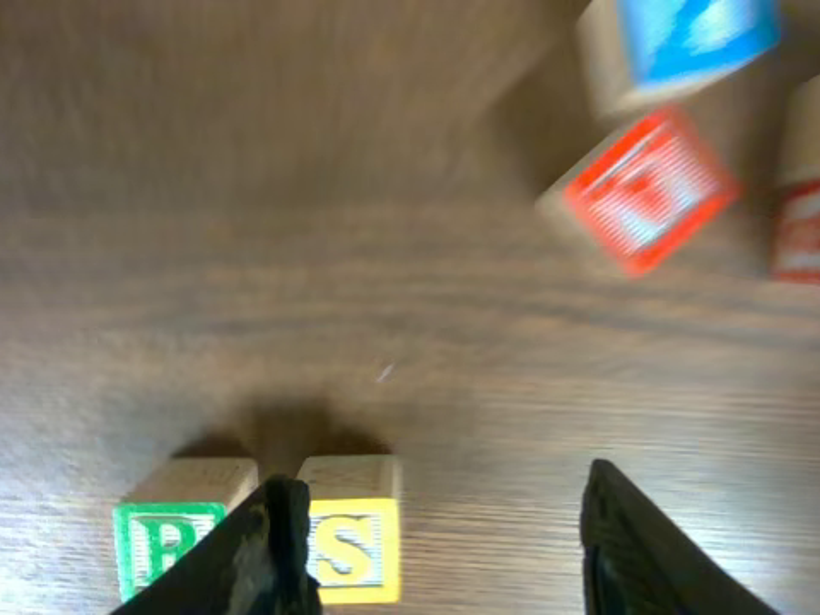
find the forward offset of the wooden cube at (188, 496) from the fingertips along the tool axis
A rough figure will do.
4 cm
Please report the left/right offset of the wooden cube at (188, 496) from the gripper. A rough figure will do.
7 cm left
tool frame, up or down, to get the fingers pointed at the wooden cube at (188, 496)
down
